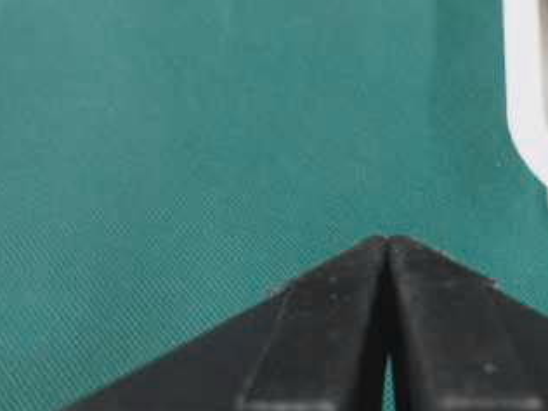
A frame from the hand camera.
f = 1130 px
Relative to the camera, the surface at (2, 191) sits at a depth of 31.2 cm.
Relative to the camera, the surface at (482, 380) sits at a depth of 10.1 cm.
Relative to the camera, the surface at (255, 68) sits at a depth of 34.5 cm.
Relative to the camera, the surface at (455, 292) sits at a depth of 12.7 cm.
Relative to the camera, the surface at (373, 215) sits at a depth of 30.7 cm.
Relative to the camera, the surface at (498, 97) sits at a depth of 33.9 cm.
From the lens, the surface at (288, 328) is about 11.6 cm away.
